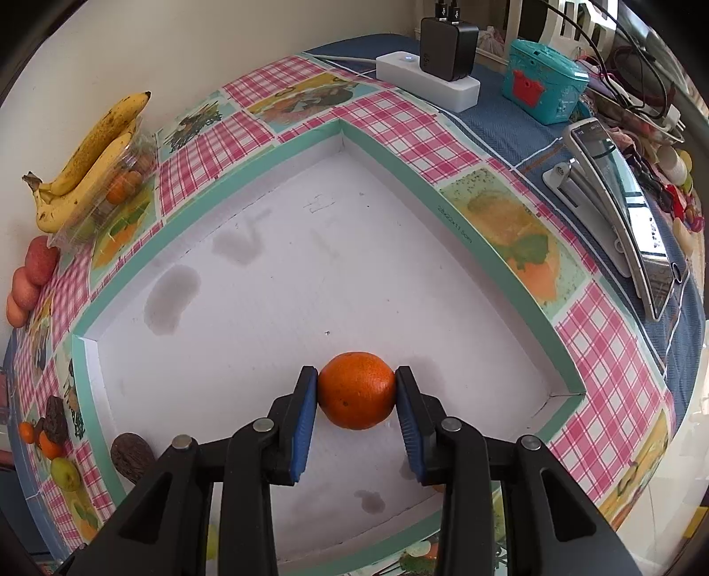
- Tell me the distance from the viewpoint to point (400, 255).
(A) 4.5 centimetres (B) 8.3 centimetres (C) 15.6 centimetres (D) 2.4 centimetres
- C
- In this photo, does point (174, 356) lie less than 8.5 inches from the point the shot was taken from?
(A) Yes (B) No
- A
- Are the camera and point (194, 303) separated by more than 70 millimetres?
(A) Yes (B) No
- A
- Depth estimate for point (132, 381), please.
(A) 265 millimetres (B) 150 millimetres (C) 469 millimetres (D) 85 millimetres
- B
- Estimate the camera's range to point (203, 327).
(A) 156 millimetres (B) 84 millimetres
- A
